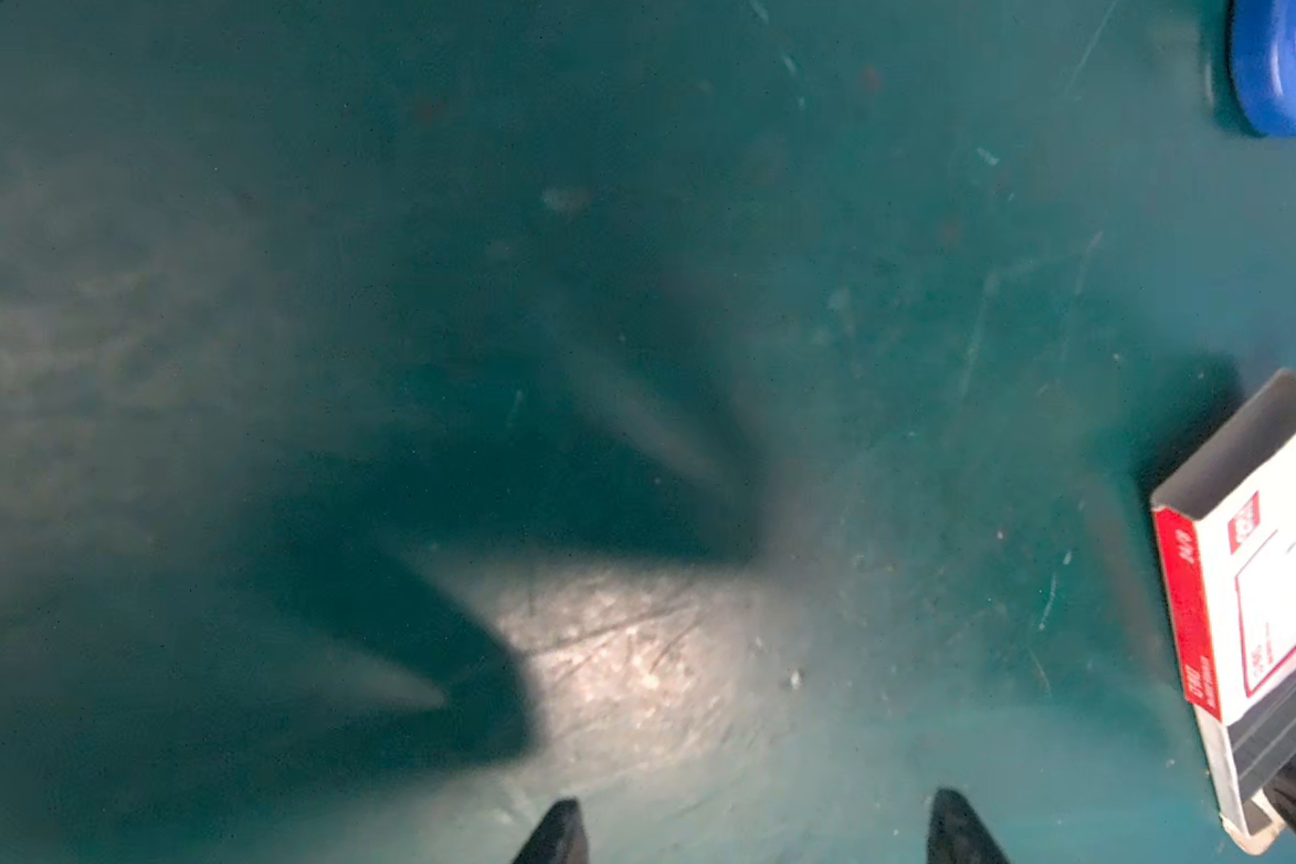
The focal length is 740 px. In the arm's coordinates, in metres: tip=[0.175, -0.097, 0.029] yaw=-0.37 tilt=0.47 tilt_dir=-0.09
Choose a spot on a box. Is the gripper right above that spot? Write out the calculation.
Box: at (1243, 516)
Spot straight below the gripper: (690, 690)
Gap right in the picture: about 0.104 m
Gap up in the picture: about 0.009 m
Picture right, in the arm's axes = (cos(yaw), sin(yaw)) = (cos(-0.37), sin(-0.37)) = (0.932, -0.362)
Picture up, in the arm's axes = (-sin(yaw), cos(yaw)) = (0.362, 0.932)
Move = gap right * picture right + gap up * picture up = 0.104 * (0.932, -0.362) + 0.009 * (0.362, 0.932) = (0.100, -0.029) m
New position = tip + move = (0.175, -0.097) + (0.100, -0.029) = (0.275, -0.126) m
Length of the move = sqrt(0.100^2 + (-0.029)^2) = 0.104 m
Lined up (within 0.02 m)? 0.104 >= 0.02, so no
